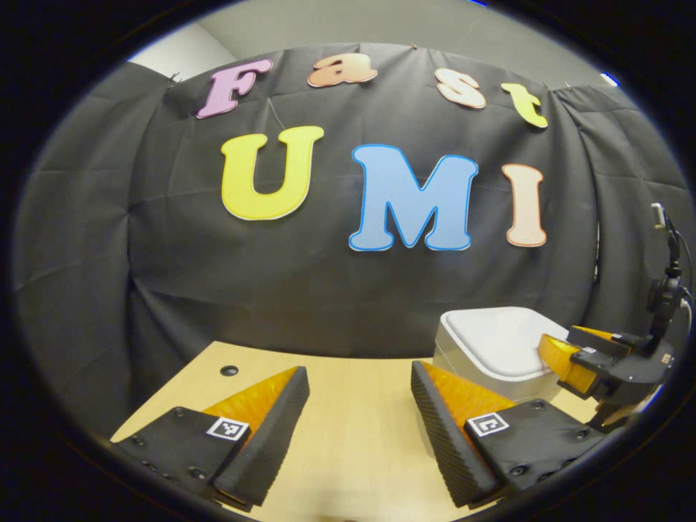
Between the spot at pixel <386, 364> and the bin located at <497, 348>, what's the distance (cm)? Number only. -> 50.5
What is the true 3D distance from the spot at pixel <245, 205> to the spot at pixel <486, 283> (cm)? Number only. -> 82.7
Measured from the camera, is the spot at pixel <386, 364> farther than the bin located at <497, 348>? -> yes
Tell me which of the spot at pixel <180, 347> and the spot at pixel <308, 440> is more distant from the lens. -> spot at pixel <180, 347>
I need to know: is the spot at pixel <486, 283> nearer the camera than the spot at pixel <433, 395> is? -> no
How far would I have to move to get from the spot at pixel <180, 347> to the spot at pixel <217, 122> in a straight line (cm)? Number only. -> 105.4
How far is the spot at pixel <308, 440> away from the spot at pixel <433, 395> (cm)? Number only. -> 43.6
